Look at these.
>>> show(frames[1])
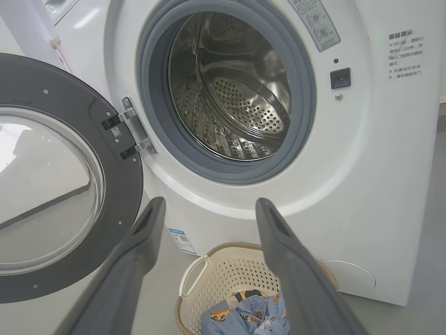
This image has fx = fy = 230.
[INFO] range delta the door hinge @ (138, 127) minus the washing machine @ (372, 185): 15.7 centimeters
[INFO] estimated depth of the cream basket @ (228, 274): 55.3 centimeters
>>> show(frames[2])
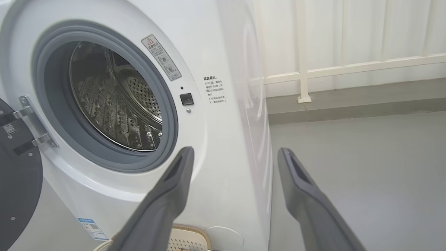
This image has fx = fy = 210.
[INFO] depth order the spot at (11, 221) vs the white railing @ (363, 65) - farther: the white railing @ (363, 65)
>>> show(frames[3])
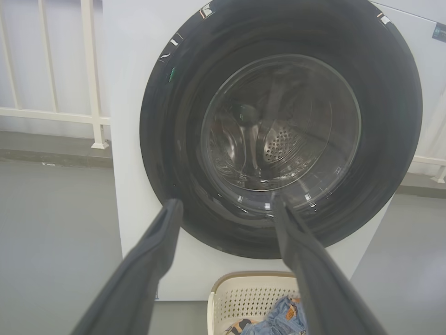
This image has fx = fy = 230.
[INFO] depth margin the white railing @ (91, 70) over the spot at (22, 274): 35.7 centimeters
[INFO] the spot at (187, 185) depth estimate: 40.5 centimeters
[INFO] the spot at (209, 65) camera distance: 32.2 centimeters
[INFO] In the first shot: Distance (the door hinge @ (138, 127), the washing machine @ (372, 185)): 43.1 centimeters
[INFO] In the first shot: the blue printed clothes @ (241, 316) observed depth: 44.5 centimeters
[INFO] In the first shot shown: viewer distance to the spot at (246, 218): 48.9 centimeters
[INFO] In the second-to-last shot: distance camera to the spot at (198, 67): 32.4 centimeters
